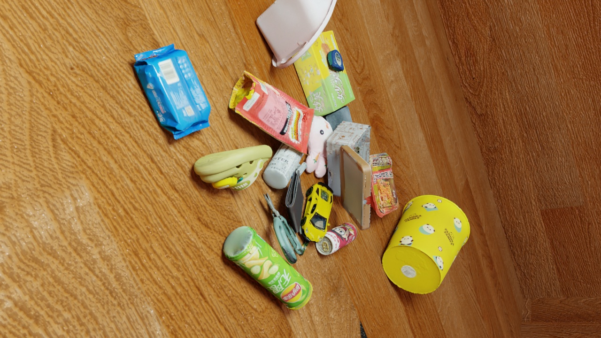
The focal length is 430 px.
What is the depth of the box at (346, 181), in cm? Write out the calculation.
Endpoints: (358, 123), (360, 228)
Actual span: about 26.5 cm
Span in pixels = sqrt((360 - 358)^2 + (228 - 123)^2) = 105 px
Distance from the camera = focal length * actual span / span in pixels = 430 * 26.5 / 105 = 108.5 cm
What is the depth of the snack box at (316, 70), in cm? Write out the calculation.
Endpoints: (319, 34), (343, 106)
Actual span: about 20.8 cm
Span in pixels = sqrt((343 - 319)^2 + (106 - 34)^2) = 76 px
Distance from the camera = focal length * actual span / span in pixels = 430 * 20.8 / 76 = 117.7 cm
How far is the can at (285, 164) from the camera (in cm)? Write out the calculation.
Endpoints: (294, 150), (271, 187)
Actual span: about 10.1 cm
Span in pixels = sqrt((294 - 271)^2 + (187 - 150)^2) = 44 px
Distance from the camera = focal length * actual span / span in pixels = 430 * 10.1 / 44 = 98.7 cm
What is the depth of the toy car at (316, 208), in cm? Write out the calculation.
Endpoints: (321, 182), (311, 241)
Actual span: about 14.5 cm
Span in pixels = sqrt((321 - 311)^2 + (241 - 182)^2) = 60 px
Distance from the camera = focal length * actual span / span in pixels = 430 * 14.5 / 60 = 103.9 cm
